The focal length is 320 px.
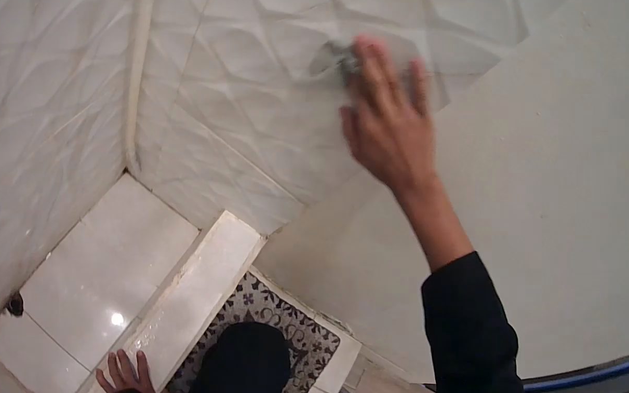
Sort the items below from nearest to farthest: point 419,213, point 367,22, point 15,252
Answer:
point 367,22, point 419,213, point 15,252

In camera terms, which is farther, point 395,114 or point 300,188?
point 300,188

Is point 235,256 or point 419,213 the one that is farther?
point 235,256

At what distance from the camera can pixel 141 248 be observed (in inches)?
28.52

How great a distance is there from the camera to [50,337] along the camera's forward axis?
50.1 centimetres

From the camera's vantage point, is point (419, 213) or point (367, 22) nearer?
point (367, 22)

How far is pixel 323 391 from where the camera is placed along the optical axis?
0.822 m

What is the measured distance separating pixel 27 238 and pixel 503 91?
813 mm

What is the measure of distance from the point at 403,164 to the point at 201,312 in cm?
45.7

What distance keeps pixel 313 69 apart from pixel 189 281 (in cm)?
45.1

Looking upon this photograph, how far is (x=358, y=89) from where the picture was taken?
0.327 meters

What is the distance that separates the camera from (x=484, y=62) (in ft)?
0.893

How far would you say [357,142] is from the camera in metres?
0.359

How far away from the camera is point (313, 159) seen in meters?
0.478

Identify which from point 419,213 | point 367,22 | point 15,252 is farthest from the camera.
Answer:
point 15,252

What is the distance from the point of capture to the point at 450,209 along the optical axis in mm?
335

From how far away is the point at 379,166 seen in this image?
0.352m

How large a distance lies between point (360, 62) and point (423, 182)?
14.2cm

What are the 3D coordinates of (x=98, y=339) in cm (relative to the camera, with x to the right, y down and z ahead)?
(-48.3, 35.1, 56.9)

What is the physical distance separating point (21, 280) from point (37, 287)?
0.049 m

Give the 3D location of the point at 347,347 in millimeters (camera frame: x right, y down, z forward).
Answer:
(119, 464, 918)

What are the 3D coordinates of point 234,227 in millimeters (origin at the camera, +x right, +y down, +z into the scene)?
(-171, 67, 675)

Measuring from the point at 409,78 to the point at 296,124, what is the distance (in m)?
0.184
